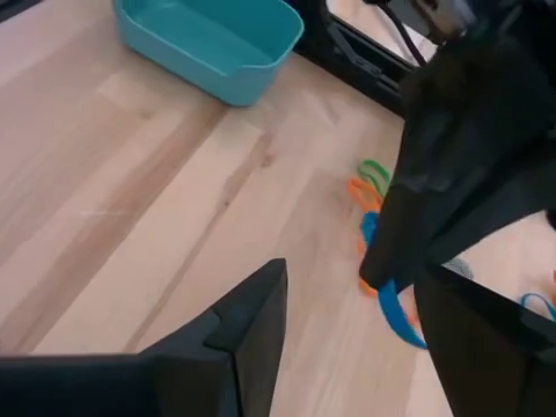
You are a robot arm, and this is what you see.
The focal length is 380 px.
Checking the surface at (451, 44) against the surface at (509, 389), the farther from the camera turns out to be the surface at (451, 44).
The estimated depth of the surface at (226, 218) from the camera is 296 millimetres.
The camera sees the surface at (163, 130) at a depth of 317 millimetres.
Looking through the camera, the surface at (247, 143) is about 336 millimetres away.
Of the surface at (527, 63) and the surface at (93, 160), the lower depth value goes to the surface at (527, 63).
